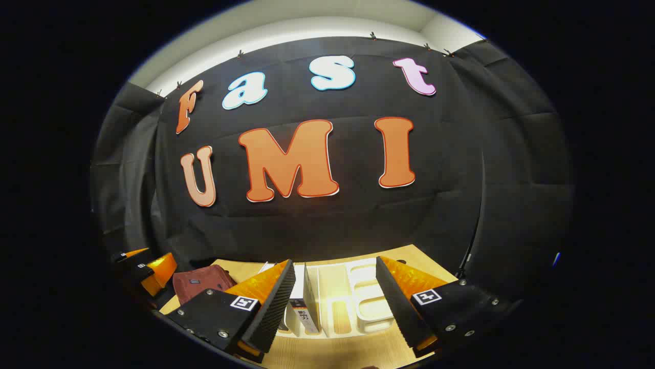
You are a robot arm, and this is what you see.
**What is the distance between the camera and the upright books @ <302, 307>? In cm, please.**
25.3 cm

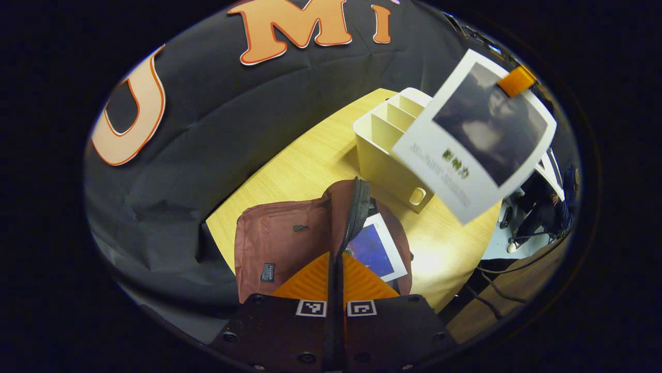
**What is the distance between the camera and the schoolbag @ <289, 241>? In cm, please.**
33.0 cm

